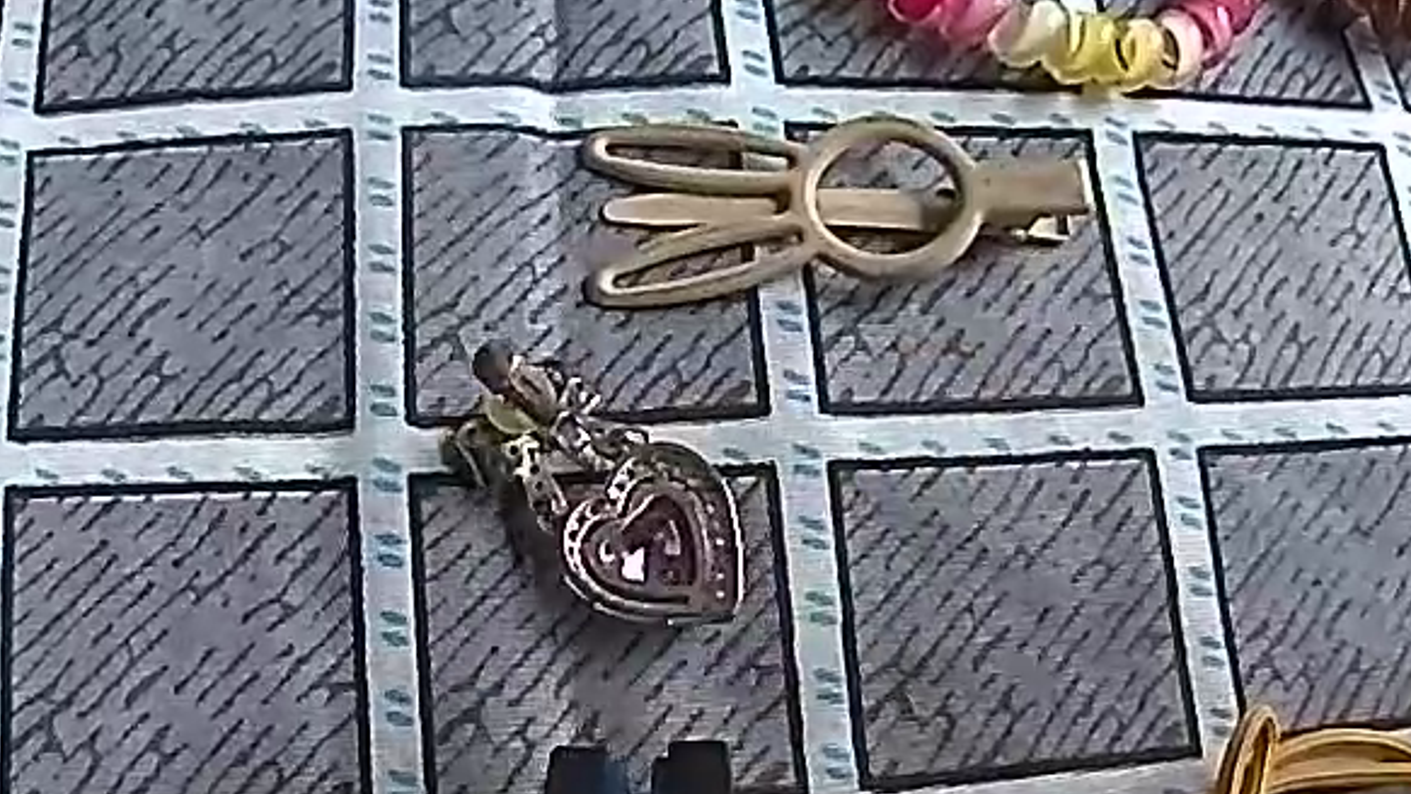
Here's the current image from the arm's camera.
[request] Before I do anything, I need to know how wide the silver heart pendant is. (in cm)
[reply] 1.9cm
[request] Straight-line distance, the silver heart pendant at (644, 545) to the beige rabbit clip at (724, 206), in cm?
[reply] 3.9cm
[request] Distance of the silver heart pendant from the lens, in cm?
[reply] 14.7cm
